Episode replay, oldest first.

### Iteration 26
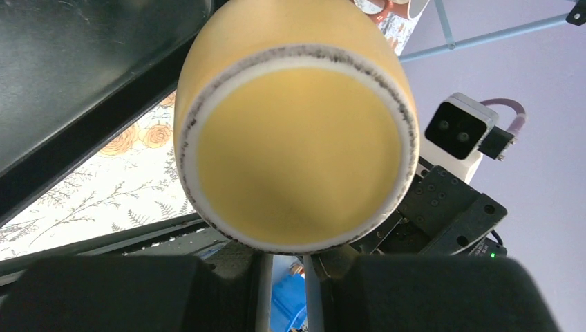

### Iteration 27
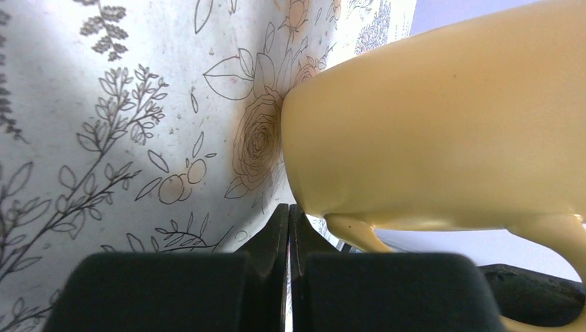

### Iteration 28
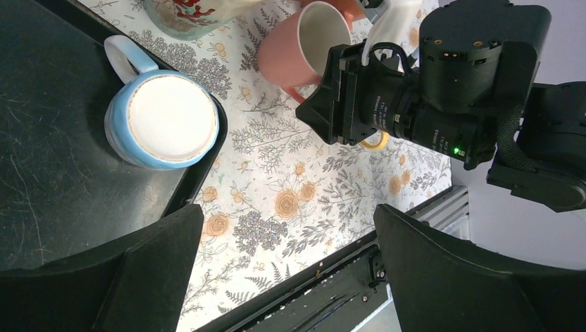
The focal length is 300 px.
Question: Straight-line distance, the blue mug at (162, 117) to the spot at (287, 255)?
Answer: 27.4 cm

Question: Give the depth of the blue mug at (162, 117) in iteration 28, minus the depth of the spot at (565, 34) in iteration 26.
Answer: -38.2 cm

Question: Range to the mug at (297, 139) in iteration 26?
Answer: 6.3 cm

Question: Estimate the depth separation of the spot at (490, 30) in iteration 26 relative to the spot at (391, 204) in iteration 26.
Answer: 60.4 cm

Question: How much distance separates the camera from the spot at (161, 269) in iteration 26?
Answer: 3.2 cm

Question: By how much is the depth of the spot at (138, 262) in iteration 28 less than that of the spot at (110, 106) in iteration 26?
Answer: 14.6 cm

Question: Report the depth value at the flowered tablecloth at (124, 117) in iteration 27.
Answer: 6.6 cm

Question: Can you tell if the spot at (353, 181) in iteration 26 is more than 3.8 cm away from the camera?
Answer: yes

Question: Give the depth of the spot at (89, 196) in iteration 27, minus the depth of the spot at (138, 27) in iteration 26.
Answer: -15.9 cm

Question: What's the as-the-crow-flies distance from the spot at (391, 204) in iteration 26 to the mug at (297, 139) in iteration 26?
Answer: 3.1 cm

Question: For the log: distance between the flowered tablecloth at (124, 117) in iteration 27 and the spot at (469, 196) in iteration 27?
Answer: 9.7 cm

